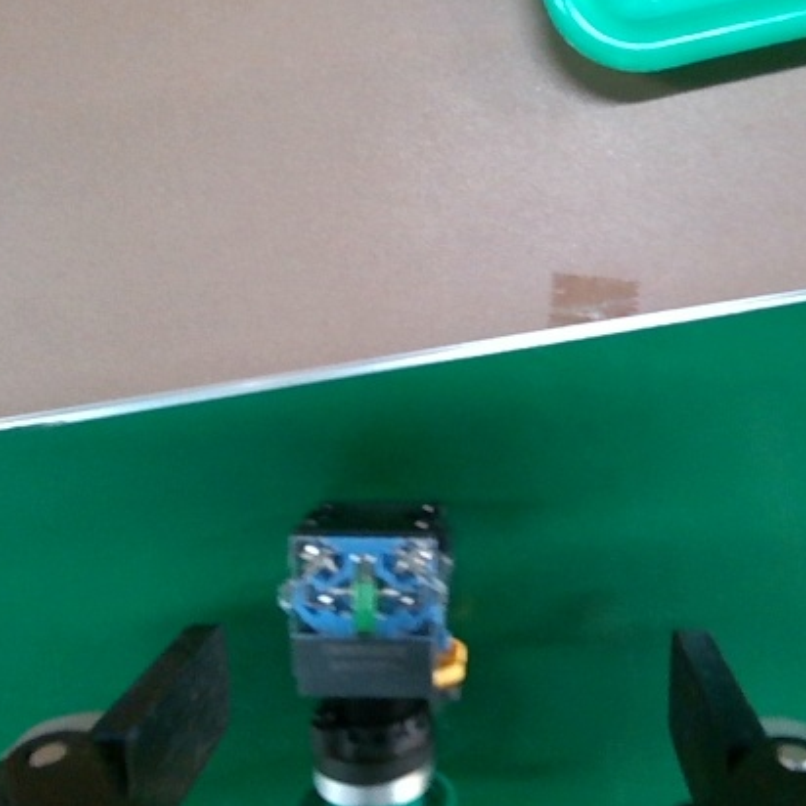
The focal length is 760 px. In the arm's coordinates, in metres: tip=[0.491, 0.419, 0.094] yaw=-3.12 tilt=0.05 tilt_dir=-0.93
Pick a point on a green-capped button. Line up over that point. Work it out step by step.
Green-capped button: at (368, 636)
Going straight down, the gripper lands at: (456, 646)
Offset right in the image ≈ -0.018 m
Offset up in the image ≈ 0.005 m
Image right, in the arm's axes = (cos(yaw), sin(yaw)) = (cos(-3.12), sin(-3.12)) = (-1.000, -0.022)
Image up, in the arm's axes = (-sin(yaw), cos(yaw)) = (0.022, -1.000)
Move = offset right × image right + offset up × image up = -0.018 × (-1.000, -0.022) + 0.005 × (0.022, -1.000) = (0.018, -0.005) m
New position = tip + move = (0.491, 0.419) + (0.018, -0.005) = (0.509, 0.414) m
Length of the move = √(0.018² + (-0.005)²) = 0.019 m
Lined up to begin with (within 0.02 m)? 0.019 < 0.02, so yes
